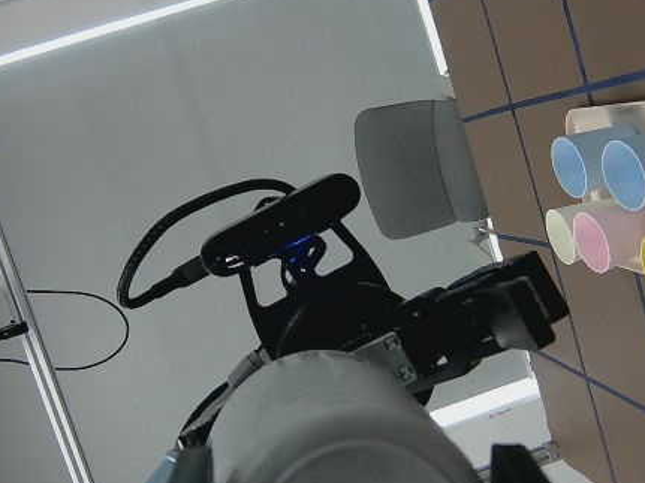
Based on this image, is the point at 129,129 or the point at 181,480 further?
the point at 129,129

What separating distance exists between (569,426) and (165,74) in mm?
1296

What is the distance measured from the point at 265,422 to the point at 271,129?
176.0 centimetres

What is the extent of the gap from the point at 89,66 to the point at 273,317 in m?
1.662

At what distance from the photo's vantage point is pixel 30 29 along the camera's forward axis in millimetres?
1761

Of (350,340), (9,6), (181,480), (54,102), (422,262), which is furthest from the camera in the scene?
(422,262)

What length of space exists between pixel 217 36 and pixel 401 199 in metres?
0.665

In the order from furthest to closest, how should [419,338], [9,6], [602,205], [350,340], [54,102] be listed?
[54,102]
[9,6]
[602,205]
[350,340]
[419,338]

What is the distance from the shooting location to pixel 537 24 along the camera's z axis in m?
0.972

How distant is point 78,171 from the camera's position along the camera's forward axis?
6.093ft

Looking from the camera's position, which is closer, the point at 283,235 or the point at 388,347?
the point at 388,347

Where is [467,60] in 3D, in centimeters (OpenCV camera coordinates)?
(26.0, -32.5, 125.4)

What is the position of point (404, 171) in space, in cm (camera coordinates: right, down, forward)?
(22.7, -19.5, 192.9)

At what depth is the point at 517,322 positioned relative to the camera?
252 mm

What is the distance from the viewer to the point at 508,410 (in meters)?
1.820

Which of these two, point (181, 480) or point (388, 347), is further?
point (388, 347)

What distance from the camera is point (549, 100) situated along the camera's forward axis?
1013 millimetres

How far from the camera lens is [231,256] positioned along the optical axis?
34.0cm

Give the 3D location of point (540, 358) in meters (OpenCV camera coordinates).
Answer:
(0.433, 0.232, 1.400)

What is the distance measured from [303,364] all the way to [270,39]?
1748mm

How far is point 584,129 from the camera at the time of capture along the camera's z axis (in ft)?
3.085

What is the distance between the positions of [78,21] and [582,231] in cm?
143.4

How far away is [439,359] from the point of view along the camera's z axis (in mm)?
281
